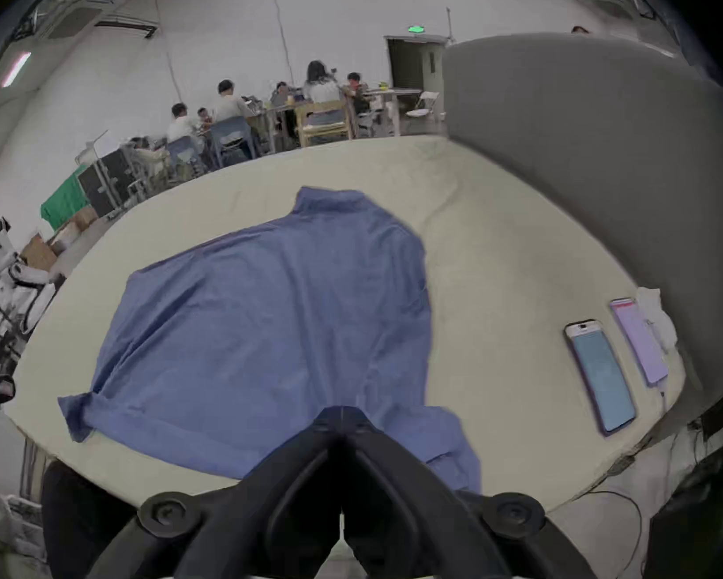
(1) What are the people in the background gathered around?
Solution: A table
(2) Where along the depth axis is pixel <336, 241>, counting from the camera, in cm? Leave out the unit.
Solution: 45.7
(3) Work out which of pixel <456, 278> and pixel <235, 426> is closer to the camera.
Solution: pixel <235, 426>
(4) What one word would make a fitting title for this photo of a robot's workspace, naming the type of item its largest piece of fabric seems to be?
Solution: Shirt
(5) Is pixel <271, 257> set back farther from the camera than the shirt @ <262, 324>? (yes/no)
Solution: yes
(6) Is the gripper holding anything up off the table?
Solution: No, it isn't holding anything up.
